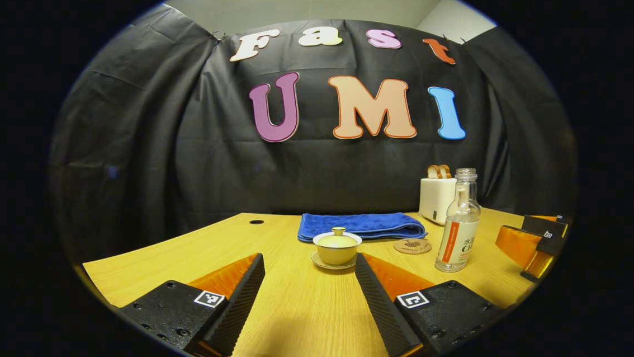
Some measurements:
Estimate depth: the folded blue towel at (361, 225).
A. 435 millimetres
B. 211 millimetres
A. 435 millimetres

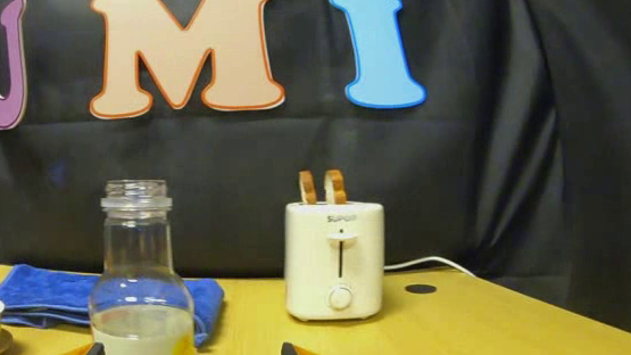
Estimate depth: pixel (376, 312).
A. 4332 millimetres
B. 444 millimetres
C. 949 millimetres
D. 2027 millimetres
B. 444 millimetres

